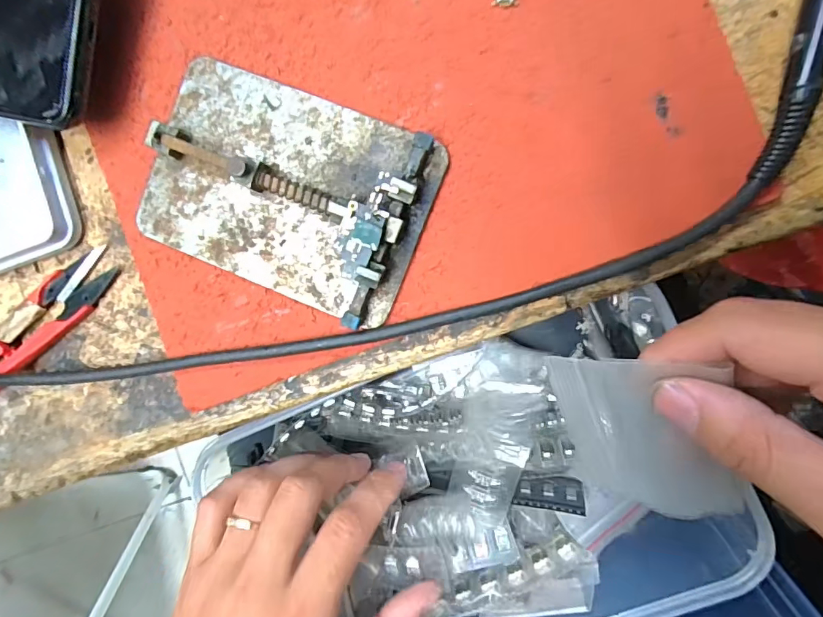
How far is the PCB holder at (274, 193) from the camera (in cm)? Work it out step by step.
Endpoints: (148, 132), (419, 242)
True size ≈ 11.8 cm
Apparent size = √((419 - 148)² + (242 - 132)²) = 292 px
Focal length ≈ 480 px
Distance from the camera = focal length × true size / apparent size = 480 × 11.8 / 292 = 19.4 cm
